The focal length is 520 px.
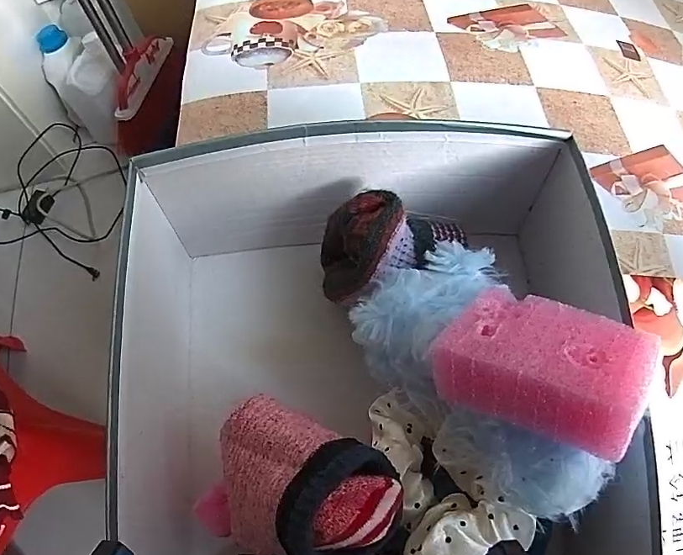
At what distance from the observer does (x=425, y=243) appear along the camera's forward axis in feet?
0.82

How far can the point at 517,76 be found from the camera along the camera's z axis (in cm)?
36.5

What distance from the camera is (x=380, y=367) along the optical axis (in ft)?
0.72

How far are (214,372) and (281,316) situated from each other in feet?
0.16

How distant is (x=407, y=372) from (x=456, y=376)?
45 mm

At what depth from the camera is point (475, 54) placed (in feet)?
1.23

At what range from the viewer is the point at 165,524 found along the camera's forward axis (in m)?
0.20

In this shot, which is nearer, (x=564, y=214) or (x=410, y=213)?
(x=564, y=214)

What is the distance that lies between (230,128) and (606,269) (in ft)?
0.84

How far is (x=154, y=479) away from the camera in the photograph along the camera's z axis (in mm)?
198

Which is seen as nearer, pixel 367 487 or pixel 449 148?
pixel 367 487

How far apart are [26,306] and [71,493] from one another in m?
0.40

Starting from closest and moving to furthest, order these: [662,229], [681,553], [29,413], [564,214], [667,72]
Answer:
[681,553] → [564,214] → [662,229] → [667,72] → [29,413]

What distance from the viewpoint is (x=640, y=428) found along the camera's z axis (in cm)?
16.6

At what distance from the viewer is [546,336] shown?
0.527 feet

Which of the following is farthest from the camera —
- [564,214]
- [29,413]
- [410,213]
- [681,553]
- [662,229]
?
[29,413]

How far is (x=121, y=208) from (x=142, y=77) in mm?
281

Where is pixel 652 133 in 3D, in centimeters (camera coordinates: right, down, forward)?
(24.2, -12.9, 34.8)

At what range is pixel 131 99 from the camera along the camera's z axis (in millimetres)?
824

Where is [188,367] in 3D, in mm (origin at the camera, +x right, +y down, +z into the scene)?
(-84, 47, 271)

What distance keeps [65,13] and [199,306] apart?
1.04m

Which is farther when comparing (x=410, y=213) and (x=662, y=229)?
(x=662, y=229)

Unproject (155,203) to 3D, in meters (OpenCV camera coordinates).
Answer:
(-0.091, -0.040, 0.246)
